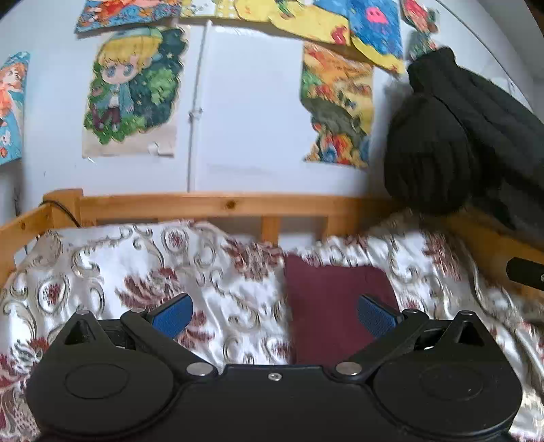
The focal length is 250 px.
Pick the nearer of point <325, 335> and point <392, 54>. Point <325, 335>
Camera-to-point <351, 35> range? 21.6in
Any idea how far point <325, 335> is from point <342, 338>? 1.2in
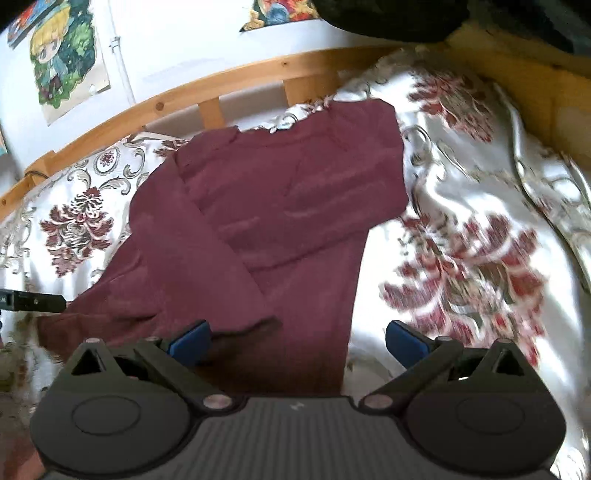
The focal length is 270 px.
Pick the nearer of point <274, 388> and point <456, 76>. Point <274, 388>
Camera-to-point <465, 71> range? 12.9in
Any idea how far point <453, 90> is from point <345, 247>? 12.4in
